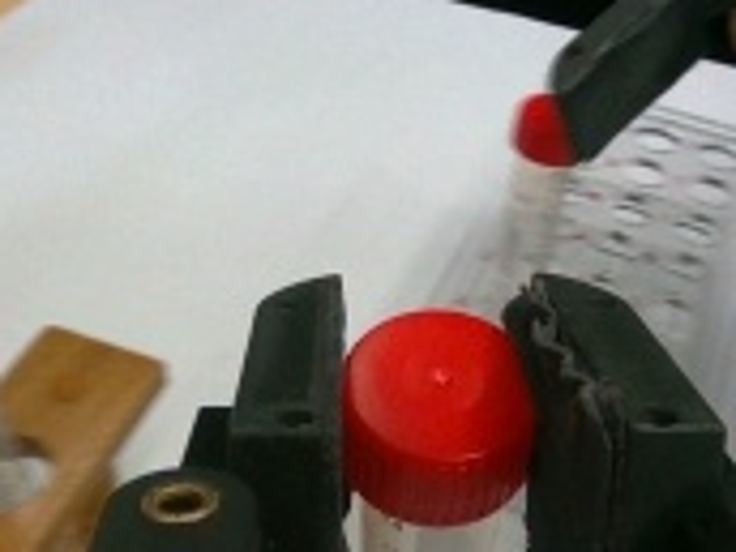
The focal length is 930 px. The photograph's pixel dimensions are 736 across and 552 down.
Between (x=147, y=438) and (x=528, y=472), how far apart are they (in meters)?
0.252

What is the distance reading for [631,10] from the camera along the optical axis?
201 millimetres

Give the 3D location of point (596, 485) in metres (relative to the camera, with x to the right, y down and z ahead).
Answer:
(0.019, 0.017, 0.077)

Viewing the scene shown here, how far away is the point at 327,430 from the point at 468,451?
16mm

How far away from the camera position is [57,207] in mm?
415

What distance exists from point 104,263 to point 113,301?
0.024 meters

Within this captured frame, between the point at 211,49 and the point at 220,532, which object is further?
the point at 211,49

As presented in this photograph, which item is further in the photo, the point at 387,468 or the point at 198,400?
the point at 198,400

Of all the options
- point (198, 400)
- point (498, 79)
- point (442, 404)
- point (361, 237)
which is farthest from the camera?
point (498, 79)

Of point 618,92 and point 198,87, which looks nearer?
point 618,92

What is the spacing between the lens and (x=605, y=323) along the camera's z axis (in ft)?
0.299

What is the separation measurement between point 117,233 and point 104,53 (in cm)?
15.8

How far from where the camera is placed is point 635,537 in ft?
0.246

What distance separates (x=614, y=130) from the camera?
0.689 ft

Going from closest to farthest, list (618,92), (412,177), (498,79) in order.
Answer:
(618,92) < (412,177) < (498,79)

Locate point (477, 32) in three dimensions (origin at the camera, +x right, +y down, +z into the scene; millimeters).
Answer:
(64, -144, 561)

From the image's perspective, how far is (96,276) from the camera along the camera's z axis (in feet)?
1.258

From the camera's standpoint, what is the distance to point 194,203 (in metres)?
0.425

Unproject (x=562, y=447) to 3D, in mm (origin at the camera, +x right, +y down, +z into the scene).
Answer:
(18, 16, 84)

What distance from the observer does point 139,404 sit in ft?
0.748

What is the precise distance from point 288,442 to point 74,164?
392 mm

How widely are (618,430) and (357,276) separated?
1.055 ft

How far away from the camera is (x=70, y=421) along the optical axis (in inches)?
8.66
